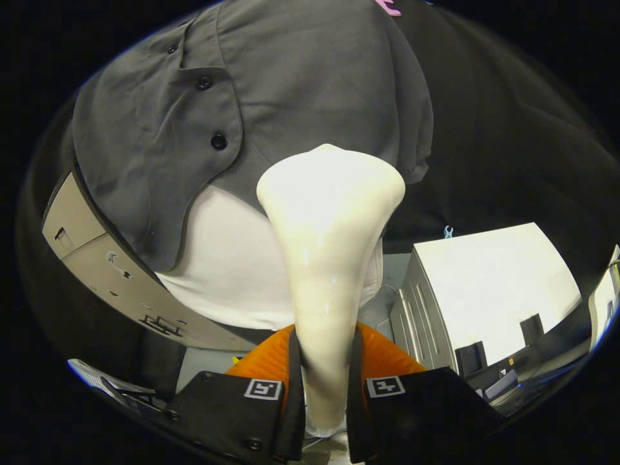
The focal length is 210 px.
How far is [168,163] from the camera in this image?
0.17 m

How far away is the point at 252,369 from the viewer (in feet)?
0.26

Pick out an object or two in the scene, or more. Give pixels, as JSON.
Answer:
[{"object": "garment steamer", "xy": [327, 258]}]

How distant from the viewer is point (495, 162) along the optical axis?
0.65m

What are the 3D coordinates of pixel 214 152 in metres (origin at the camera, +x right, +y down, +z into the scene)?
(-0.086, -0.082, 0.163)

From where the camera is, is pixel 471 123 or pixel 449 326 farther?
pixel 471 123

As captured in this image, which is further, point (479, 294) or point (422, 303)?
point (422, 303)

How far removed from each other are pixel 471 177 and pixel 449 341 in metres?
0.95

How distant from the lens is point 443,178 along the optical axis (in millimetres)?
901

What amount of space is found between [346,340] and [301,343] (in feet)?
0.09

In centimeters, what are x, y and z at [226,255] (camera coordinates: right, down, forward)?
(-10.1, 3.1, 24.1)

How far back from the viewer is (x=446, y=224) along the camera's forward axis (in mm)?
1133

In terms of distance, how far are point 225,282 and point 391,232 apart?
3.864ft

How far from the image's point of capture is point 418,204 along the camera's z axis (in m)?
1.07

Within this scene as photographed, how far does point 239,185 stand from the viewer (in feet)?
0.61

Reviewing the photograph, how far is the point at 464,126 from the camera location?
0.64m

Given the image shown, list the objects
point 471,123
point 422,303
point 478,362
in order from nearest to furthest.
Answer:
point 478,362, point 422,303, point 471,123

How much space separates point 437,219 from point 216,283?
4.144 ft
